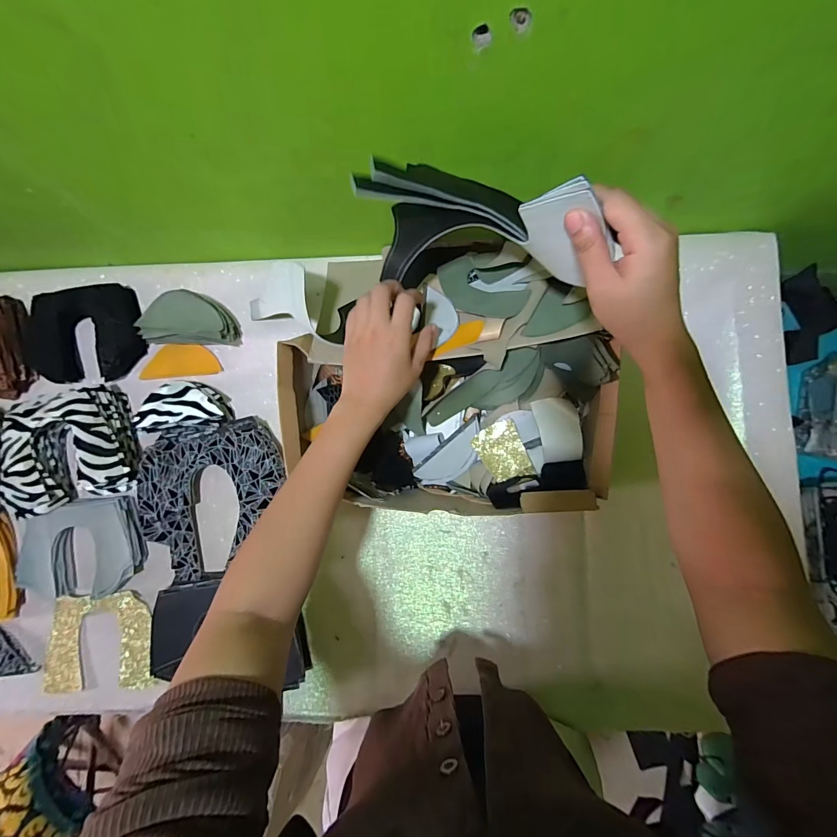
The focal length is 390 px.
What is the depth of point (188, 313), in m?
0.501
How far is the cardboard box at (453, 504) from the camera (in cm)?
45.6
